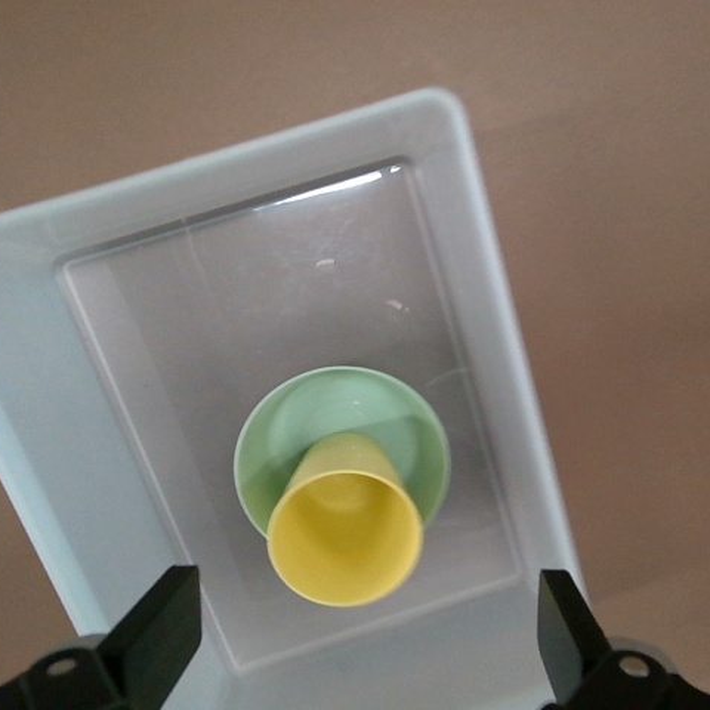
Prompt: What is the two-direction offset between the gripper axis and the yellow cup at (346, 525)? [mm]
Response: Left by 27 mm / down by 53 mm

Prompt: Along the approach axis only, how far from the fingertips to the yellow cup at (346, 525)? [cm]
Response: 17.8 cm

